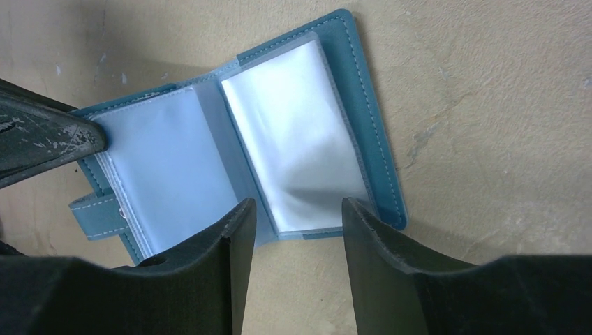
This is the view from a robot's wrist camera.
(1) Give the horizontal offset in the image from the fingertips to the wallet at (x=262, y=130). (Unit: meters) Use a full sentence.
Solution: The TCP must translate sideways to align with the wallet at (x=262, y=130), by 0.018 m left.
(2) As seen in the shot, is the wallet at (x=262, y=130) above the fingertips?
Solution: Yes.
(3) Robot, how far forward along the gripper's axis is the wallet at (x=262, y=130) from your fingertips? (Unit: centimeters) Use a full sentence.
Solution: In the gripper's forward direction, the gap from the tips to the wallet at (x=262, y=130) measures 3.0 cm.
